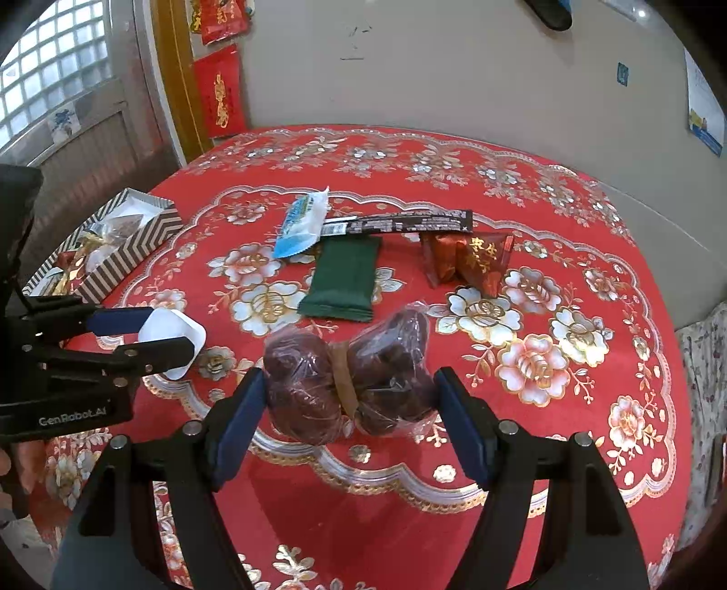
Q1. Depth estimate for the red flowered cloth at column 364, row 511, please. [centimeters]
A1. 11.6 centimeters

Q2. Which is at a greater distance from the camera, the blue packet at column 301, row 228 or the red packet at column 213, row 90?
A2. The red packet

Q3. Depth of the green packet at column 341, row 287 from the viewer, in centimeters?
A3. 20.6 centimeters

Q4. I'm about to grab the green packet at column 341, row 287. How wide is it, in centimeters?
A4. 4.8 centimeters

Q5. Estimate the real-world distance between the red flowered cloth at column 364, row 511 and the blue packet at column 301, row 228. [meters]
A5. 0.211 meters

